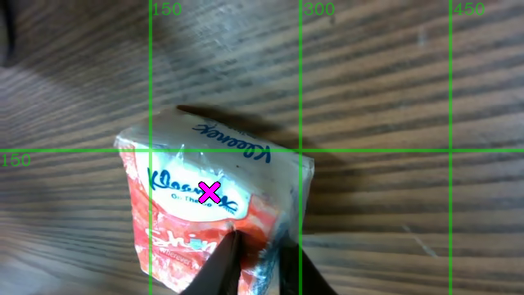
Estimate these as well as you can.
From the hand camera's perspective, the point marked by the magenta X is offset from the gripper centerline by 2.6 cm up.
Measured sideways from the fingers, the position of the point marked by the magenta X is 1.5 cm left.
